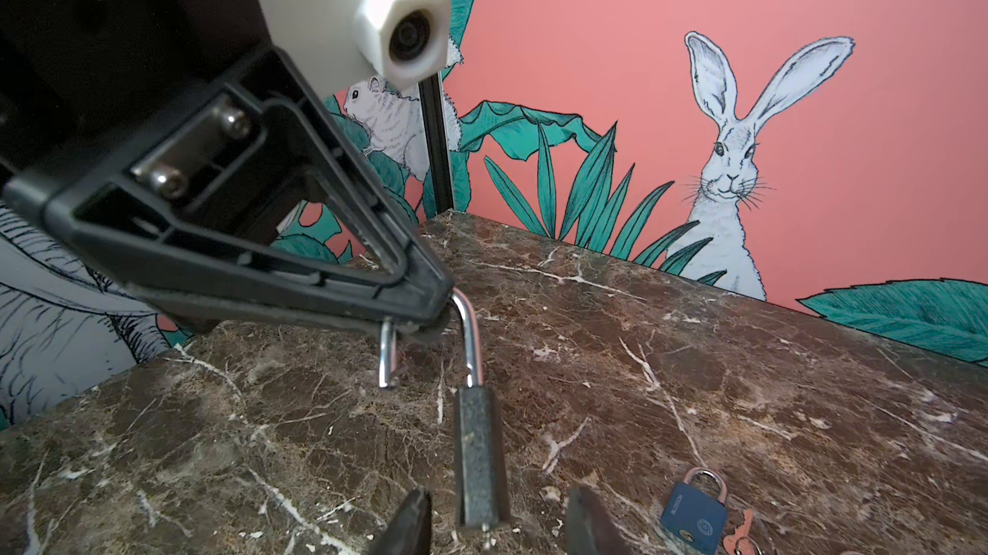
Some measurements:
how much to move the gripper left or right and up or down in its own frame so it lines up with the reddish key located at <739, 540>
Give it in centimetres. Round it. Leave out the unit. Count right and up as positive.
18, -19

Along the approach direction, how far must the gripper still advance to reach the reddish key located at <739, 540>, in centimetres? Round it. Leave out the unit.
11

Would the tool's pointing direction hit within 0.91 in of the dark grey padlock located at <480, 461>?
Yes

